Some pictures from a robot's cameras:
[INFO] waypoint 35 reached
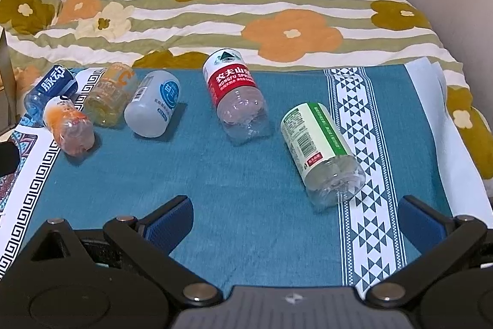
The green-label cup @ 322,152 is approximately 0.059 meters in width.
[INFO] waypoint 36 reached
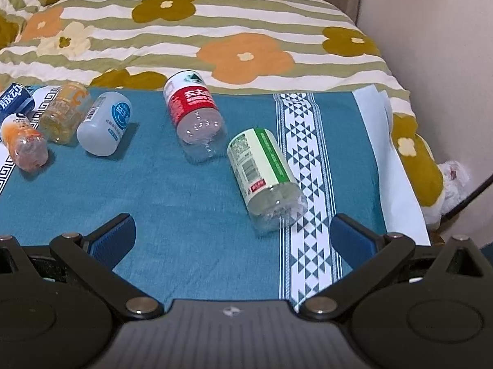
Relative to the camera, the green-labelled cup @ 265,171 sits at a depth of 0.310 meters.
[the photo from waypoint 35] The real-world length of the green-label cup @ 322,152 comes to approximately 0.119 meters.
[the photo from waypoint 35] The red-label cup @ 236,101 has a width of 0.058 meters.
